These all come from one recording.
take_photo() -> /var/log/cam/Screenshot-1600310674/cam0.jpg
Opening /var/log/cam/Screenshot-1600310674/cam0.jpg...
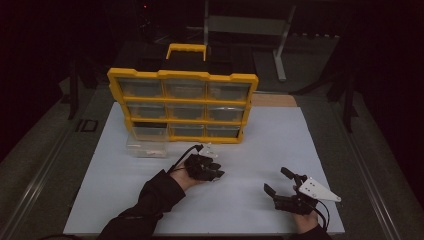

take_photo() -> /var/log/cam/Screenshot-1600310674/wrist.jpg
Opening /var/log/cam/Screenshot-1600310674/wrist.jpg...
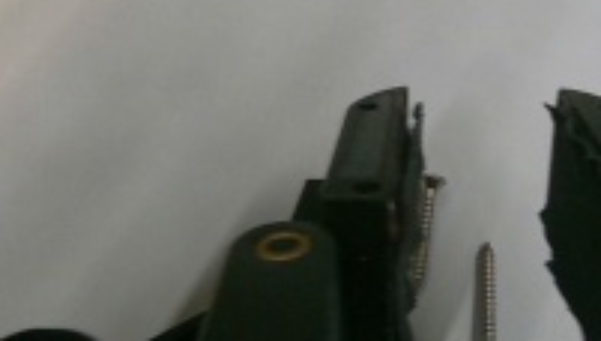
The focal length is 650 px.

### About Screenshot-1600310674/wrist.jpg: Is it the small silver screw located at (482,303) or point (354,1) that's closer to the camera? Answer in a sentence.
When the small silver screw located at (482,303) and point (354,1) are compared by distance to the camera, the closer is the small silver screw located at (482,303).

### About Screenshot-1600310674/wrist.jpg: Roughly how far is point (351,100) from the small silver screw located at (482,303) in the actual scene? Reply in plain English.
Straight-line distance, point (351,100) to the small silver screw located at (482,303): 5.3 cm.

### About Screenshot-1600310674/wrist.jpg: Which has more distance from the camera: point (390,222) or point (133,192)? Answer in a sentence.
Given point (133,192) and point (390,222), the farther one from the lens is point (133,192).

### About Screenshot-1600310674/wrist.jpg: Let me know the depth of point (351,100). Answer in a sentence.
The estimated depth of point (351,100) from the camera is 14.7 cm.

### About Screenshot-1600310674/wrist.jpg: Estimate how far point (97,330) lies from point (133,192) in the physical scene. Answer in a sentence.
Measured point to point, point (133,192) and point (97,330) are 2.7 cm apart.

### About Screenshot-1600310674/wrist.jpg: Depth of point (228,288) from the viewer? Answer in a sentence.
The distance between the lens and point (228,288) is 6.8 cm.

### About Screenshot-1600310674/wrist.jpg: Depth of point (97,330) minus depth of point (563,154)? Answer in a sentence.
Seen from the camera, point (97,330) lies further off than point (563,154) by about 4.4 cm.

